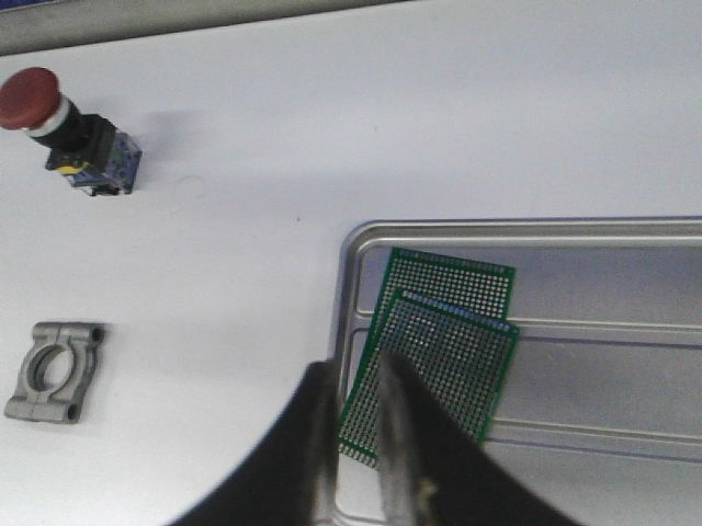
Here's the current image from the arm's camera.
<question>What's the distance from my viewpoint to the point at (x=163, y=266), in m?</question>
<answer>0.306m</answer>
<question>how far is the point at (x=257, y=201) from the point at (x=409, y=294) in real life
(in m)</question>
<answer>0.108m</answer>
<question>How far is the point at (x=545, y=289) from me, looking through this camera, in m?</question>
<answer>0.245m</answer>
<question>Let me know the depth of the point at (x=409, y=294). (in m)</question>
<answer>0.259m</answer>
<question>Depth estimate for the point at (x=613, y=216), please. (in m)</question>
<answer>0.254m</answer>
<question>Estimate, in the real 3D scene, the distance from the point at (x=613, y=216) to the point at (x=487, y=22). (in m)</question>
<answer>0.142m</answer>
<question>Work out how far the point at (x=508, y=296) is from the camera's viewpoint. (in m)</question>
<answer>0.247m</answer>
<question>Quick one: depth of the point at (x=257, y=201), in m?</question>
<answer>0.309m</answer>
